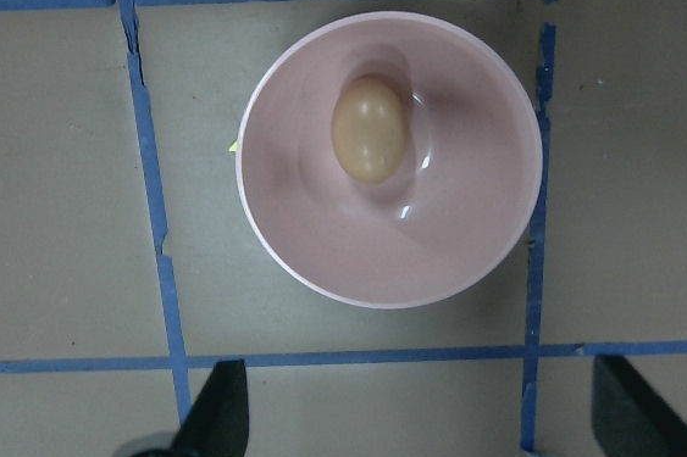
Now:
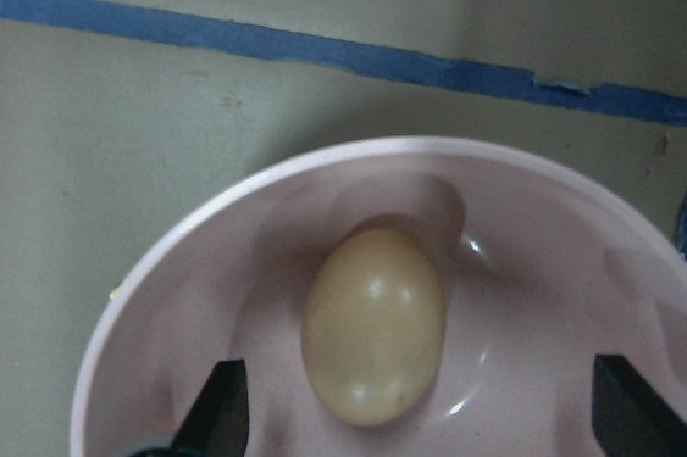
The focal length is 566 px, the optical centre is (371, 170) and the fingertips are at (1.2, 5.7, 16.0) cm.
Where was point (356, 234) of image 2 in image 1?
[351, 85]
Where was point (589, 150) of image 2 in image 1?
[476, 17]
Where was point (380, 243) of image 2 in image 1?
[363, 85]
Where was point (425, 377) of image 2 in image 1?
[398, 150]
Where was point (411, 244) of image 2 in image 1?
[380, 82]
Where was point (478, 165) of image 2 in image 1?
[403, 27]
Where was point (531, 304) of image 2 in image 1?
[456, 109]
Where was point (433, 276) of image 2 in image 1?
[395, 96]
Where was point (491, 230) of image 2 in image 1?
[425, 70]
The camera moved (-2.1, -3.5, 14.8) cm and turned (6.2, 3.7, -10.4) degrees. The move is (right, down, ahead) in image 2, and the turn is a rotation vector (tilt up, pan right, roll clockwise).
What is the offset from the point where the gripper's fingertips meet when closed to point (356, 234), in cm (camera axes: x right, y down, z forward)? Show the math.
Same point in image 1: (351, 85)
Lens distortion: small
Without the rotation = (351, 85) rotated by (-6.2, -3.7, 10.4) degrees = (325, 141)
Parallax in y = 141 - 234 = -93 px
Pixels from centre = 141 - 170 = -29 px
Depth = (focal length * move down - pixels from centre * move ahead) / parallax = (566 * (-3.5) - (-29) * 14.8) / (-93) = (-1981 - (-429.2)) / (-93) = -1551.8 / (-93) = 16.7 cm
Right of the camera = (x - centre x) * depth / focal length = (356 - 371) * 16.7 / 566 = -0.4 cm
Down from the camera = (y - centre y) * depth / focal length = (234 - 170) * 16.7 / 566 = 1.9 cm
Offset = (right, down, depth) - fingertips = (-0.4, 1.9, 16.7) - (1.2, 5.7, 16.0) = (-1.6, -3.8, 0.7) cm
Would the fingertips close on that exact spot? no
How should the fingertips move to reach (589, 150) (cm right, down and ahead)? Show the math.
Same point in image 1: (476, 17)
Lens distortion: small
Without the rotation = (476, 17) rotated by (-6.2, -3.7, 10.4) degrees = (456, 99)
Parallax in x = 456 - 589 = -133 px
Pixels from centre = 456 - 371 = 85 px
Depth = (focal length * move right - pixels from centre * move ahead) / parallax = (566 * (-2.1) - 85 * 14.8) / (-133) = (-1188.6 - 1258) / (-133) = -2446.6 / (-133) = 18.4 cm
Right of the camera = (x - centre x) * depth / focal length = (589 - 371) * 18.4 / 566 = 7.1 cm
Down from the camera = (y - centre y) * depth / focal length = (150 - 170) * 18.4 / 566 = -0.7 cm
Offset = (right, down, depth) - fingertips = (7.1, -0.7, 18.4) - (1.2, 5.7, 16.0) = (5.9, -6.4, 2.4) cm
Would the fingertips close on that exact spot? no
